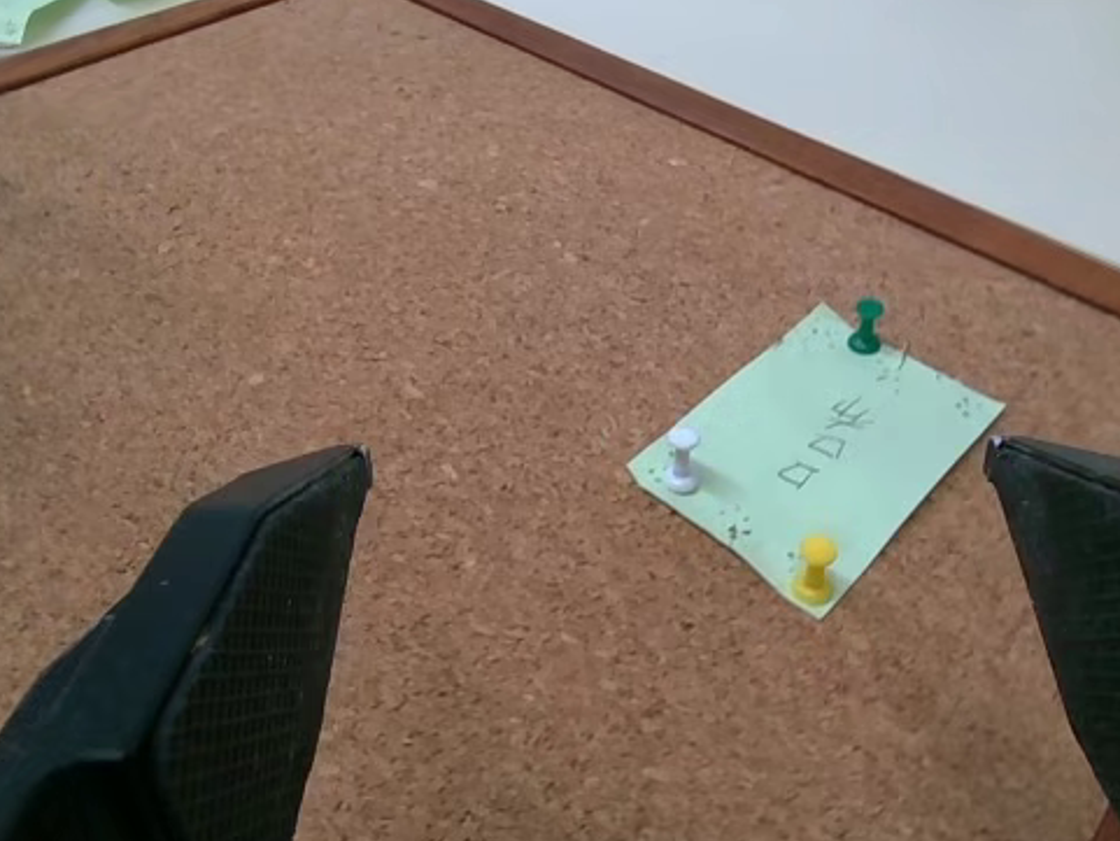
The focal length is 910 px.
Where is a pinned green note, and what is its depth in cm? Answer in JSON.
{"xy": [816, 455], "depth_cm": 19.3}
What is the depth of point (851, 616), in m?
0.17
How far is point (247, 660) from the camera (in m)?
0.07
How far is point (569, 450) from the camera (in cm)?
19.4
